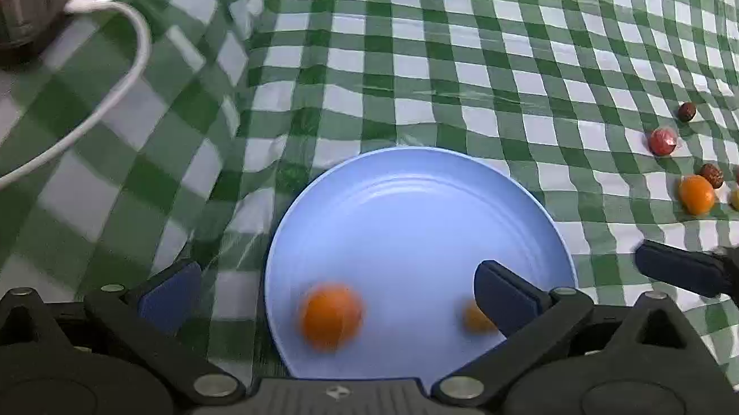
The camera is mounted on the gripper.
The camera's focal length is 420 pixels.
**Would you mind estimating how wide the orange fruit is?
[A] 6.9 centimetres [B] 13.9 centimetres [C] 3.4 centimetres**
[C] 3.4 centimetres

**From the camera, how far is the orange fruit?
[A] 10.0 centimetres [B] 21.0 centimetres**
[B] 21.0 centimetres

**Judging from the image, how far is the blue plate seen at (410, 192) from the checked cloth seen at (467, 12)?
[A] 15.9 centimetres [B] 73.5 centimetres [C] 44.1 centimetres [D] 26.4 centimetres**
[D] 26.4 centimetres

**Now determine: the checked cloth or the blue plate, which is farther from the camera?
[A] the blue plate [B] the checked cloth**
[B] the checked cloth

